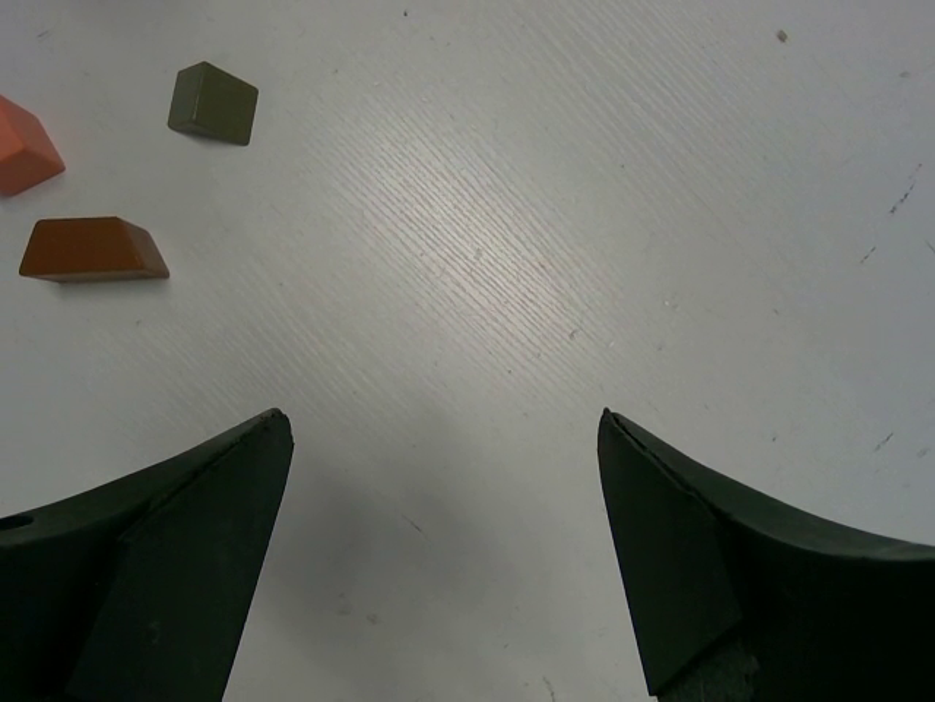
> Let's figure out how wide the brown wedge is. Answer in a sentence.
The estimated width of the brown wedge is 1.1 inches.
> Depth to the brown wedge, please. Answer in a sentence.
From the lens, the brown wedge is about 9.9 inches away.
